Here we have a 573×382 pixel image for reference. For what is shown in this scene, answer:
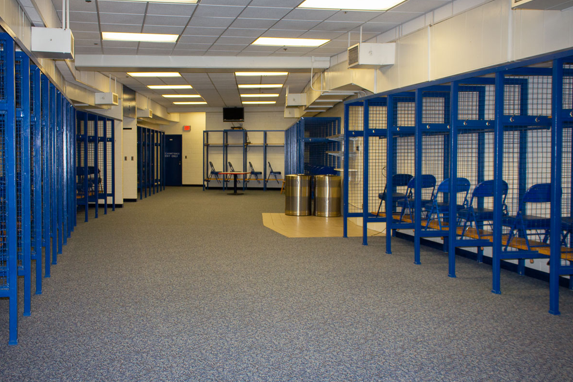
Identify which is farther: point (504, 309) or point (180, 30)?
point (180, 30)

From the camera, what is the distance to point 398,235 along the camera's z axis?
24.7 ft

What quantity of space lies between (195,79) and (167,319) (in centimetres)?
898

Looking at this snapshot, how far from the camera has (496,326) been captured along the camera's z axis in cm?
335

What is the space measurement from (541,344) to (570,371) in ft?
1.28

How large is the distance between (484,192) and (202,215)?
247 inches

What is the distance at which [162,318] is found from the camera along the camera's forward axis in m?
3.41

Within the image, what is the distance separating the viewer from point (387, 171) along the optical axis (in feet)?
18.8

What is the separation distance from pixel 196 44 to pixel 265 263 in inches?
178

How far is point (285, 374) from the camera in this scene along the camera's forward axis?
8.39 feet

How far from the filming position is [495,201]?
422 centimetres

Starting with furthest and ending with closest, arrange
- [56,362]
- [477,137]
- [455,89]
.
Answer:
[477,137]
[455,89]
[56,362]

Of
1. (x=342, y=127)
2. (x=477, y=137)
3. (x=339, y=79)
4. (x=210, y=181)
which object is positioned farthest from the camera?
(x=210, y=181)

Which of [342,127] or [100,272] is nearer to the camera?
[100,272]

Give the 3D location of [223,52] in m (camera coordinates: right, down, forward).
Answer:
(-1.15, -2.53, 9.00)

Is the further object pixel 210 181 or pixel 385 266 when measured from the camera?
pixel 210 181

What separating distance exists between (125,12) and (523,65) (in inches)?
188

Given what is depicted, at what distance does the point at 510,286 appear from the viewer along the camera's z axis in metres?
4.51

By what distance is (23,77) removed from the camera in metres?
3.06

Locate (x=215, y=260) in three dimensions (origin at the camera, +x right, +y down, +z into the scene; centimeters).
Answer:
(-79, 77, 541)

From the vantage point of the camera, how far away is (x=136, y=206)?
11.6 m

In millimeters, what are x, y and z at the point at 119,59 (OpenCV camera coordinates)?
(-3112, -2460, 9092)

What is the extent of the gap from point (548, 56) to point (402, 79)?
3.41 meters
